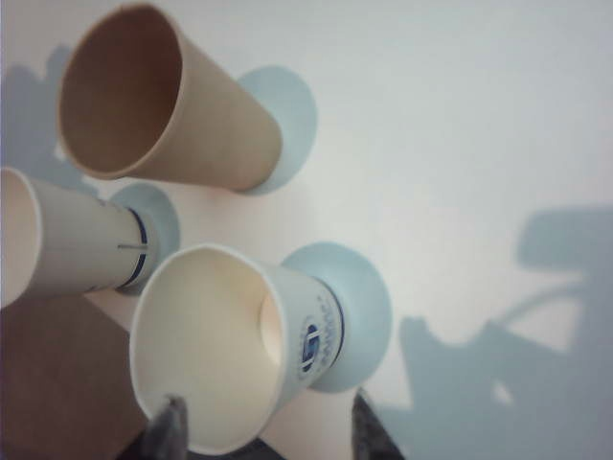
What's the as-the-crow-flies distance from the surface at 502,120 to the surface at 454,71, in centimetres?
about 3.5 cm

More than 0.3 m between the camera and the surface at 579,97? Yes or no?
no

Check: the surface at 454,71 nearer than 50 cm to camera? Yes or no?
yes

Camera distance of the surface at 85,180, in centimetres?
about 33.5 cm

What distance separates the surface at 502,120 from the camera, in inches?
about 8.0 in

